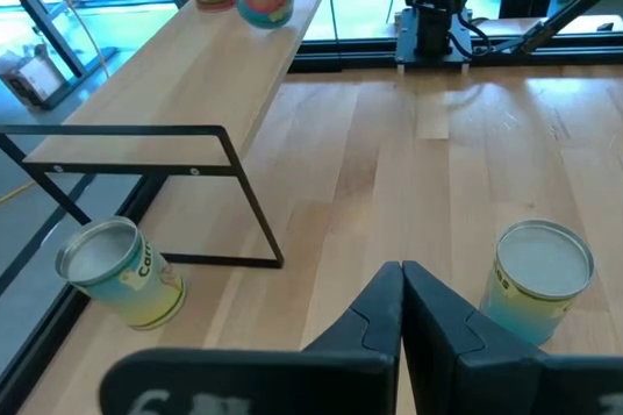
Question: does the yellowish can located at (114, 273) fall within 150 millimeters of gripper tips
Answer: No

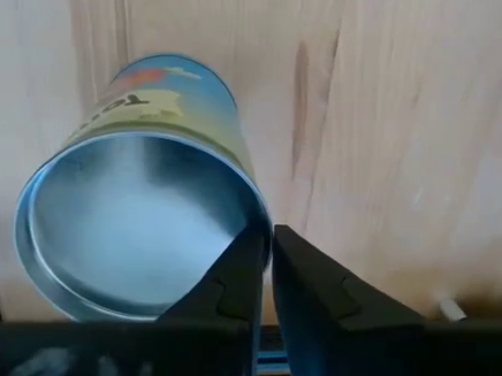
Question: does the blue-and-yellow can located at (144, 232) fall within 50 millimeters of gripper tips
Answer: Yes

